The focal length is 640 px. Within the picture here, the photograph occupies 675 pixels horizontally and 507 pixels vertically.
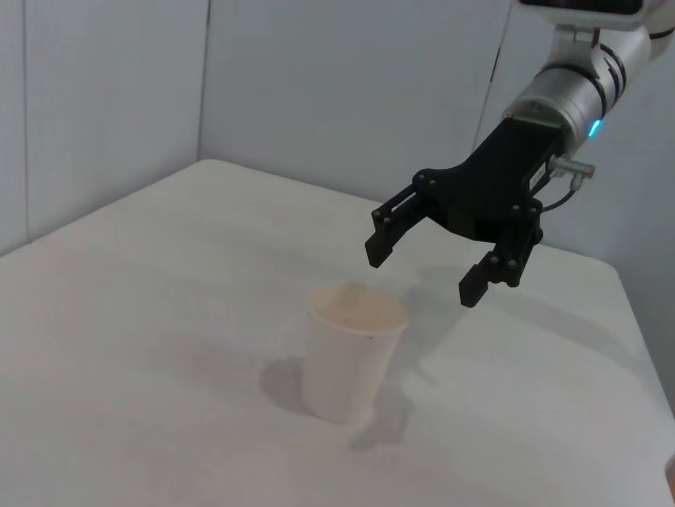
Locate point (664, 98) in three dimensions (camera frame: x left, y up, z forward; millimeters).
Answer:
(-402, 189, 781)

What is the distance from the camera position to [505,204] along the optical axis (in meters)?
0.386

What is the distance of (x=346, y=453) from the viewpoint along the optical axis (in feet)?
1.408

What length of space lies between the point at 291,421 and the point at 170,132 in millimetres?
515

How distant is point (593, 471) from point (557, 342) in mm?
190

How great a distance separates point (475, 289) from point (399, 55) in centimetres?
52.2

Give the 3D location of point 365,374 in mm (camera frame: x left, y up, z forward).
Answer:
(-23, -80, 433)

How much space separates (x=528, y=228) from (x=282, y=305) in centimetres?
27.7

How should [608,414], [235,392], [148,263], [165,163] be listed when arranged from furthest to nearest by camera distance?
[165,163]
[148,263]
[608,414]
[235,392]

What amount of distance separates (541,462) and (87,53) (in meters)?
0.537

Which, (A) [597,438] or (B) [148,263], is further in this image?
(B) [148,263]

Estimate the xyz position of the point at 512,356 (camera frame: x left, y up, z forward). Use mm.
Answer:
(-167, -93, 595)

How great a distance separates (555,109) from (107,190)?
50.0cm

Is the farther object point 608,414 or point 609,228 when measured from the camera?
point 609,228

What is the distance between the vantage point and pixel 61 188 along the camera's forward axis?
2.098 ft

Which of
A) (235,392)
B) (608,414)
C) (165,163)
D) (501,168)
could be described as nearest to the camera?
(501,168)

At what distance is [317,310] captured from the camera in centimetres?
45.1

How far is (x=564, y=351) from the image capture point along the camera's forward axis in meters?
0.627

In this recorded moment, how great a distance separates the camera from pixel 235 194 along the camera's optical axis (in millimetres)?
836

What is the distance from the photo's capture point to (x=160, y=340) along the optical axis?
1.659 feet

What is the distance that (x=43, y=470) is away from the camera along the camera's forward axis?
368mm

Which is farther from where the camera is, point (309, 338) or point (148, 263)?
point (148, 263)

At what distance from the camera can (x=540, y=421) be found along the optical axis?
51.0 cm
